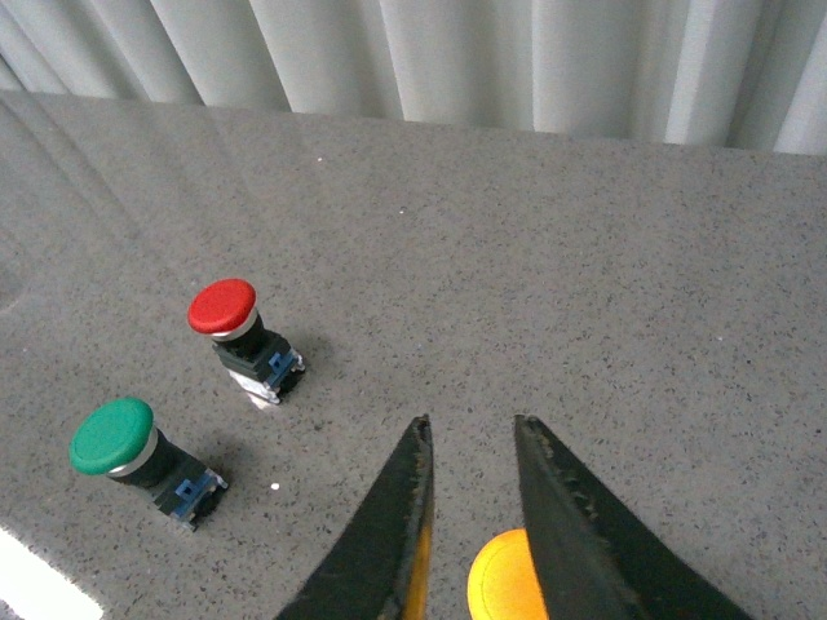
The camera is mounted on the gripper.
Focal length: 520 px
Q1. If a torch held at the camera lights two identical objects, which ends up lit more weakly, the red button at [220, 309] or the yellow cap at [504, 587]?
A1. The red button.

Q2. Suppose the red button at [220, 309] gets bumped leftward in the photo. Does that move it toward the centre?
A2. No.

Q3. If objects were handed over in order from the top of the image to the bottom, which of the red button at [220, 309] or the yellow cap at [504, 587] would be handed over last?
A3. The yellow cap.

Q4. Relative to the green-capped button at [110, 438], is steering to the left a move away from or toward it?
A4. Toward.

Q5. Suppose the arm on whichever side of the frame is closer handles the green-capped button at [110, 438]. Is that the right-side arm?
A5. No.

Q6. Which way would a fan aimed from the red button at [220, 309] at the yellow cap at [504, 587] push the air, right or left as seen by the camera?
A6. Right.

